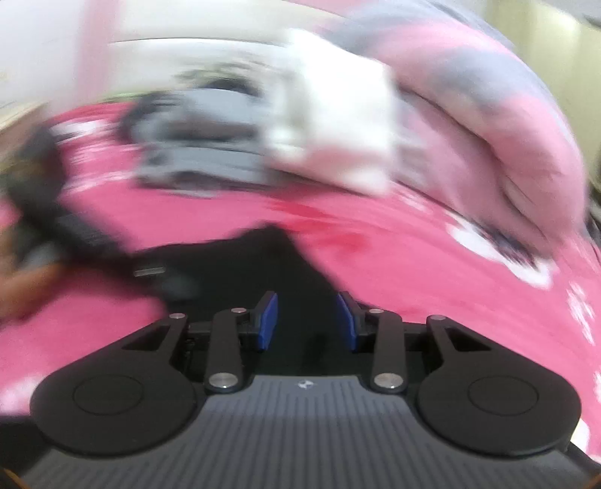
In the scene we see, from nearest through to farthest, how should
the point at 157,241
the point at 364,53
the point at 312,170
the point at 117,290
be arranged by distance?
1. the point at 117,290
2. the point at 157,241
3. the point at 312,170
4. the point at 364,53

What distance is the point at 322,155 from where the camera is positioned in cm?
34.2

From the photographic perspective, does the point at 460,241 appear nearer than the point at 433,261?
No

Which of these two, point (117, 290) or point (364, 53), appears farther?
point (364, 53)

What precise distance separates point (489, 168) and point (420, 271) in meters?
0.262

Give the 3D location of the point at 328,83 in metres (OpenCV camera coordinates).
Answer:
(0.030, -0.204, 0.336)

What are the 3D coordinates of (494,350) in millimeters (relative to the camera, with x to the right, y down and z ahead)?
(53, 32, 61)

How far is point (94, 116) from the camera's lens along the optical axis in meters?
0.488

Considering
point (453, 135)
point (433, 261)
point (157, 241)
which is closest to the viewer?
point (157, 241)

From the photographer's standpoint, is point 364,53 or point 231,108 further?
point 364,53

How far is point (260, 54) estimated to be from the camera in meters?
0.853

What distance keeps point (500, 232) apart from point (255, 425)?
50.1 cm

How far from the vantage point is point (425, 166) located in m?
0.454

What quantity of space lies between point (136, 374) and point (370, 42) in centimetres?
68.4

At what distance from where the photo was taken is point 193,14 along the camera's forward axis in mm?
667

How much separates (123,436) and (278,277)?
20.5cm

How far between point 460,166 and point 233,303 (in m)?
0.423

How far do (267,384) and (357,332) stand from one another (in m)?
0.040

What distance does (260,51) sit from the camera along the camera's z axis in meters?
0.847

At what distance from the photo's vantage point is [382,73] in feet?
1.474

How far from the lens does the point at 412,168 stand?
47.2 cm

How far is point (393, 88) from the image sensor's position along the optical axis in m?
0.471

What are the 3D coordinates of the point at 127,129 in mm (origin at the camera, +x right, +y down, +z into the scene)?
(-324, -193, 409)
